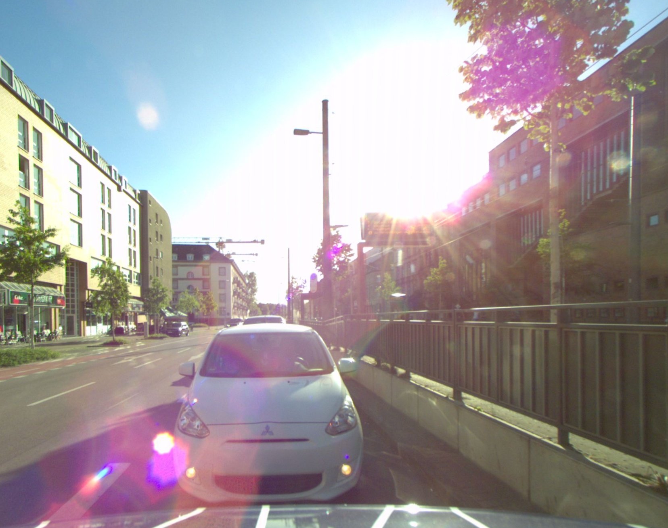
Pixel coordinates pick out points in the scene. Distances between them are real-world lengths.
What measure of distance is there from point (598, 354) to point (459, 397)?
1.75 m

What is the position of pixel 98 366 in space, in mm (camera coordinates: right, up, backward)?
(-9388, -3998, -12768)

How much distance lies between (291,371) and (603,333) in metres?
3.10

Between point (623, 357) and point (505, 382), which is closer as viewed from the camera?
point (623, 357)

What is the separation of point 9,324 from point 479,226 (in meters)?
52.2

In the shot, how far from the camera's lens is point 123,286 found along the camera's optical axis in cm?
2558

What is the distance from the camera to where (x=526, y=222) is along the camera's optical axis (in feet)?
151

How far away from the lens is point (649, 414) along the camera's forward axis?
2.16 meters

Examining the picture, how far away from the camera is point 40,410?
19.5 ft

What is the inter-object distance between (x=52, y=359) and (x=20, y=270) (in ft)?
14.7

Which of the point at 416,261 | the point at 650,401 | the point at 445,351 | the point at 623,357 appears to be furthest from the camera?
the point at 416,261

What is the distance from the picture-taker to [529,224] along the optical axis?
4557 cm

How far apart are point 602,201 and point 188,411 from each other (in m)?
42.9

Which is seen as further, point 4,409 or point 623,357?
point 4,409

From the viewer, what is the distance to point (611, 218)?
3888 cm

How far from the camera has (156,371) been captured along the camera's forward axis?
11.2 meters

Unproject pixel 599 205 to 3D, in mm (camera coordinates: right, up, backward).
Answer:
(22440, 4571, -38400)

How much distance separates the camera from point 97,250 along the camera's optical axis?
3405 cm

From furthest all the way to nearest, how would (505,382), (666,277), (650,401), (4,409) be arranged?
(666,277), (4,409), (505,382), (650,401)

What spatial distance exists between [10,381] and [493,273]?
159ft

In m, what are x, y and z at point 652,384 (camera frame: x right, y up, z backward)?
(1.59, -0.64, -2.15)

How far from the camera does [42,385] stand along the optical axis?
876 cm

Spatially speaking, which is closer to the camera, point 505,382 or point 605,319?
point 505,382
